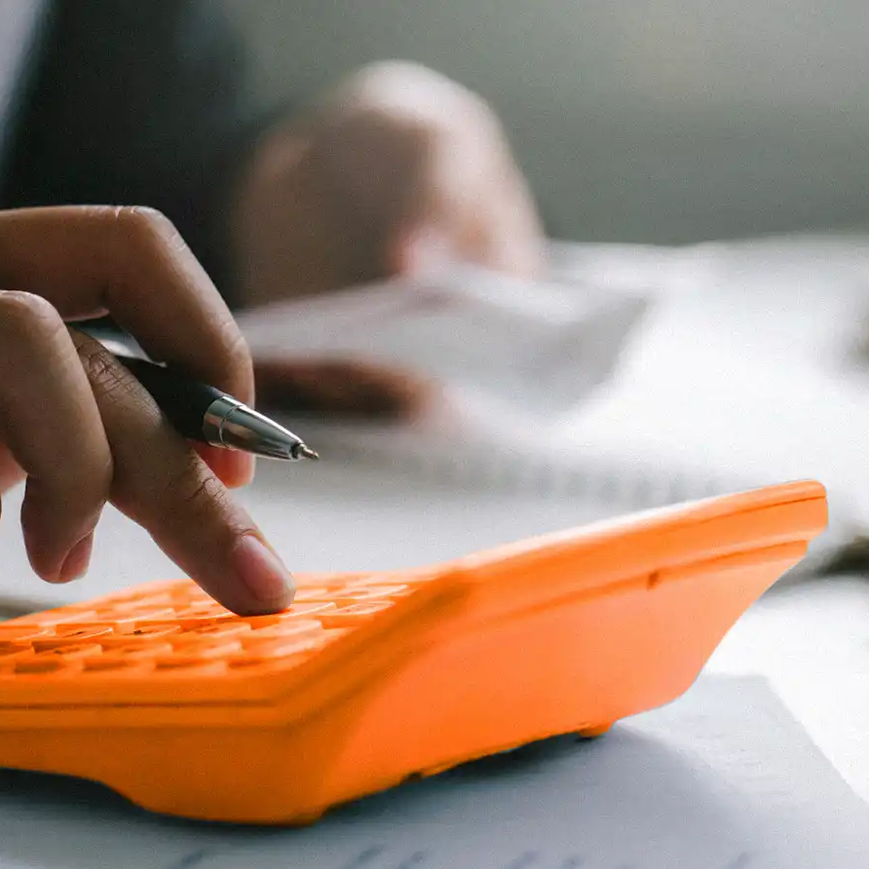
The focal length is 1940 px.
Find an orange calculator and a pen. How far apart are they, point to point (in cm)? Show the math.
Orange calculator: pixel (324, 669), depth ~ 29.7 cm
Pen: pixel (215, 414), depth ~ 38.0 cm
Gap across the image ~ 4.4 cm
Depth gap = 38.0 - 29.7 = 8.3 cm
Distance = sqrt(gap across the image**2 + depth gap**2) = sqrt(4.4**2 + 8.3**2) = 9.4 cm
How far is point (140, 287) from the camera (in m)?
0.41
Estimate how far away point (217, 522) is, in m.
0.37
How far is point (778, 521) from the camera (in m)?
0.33
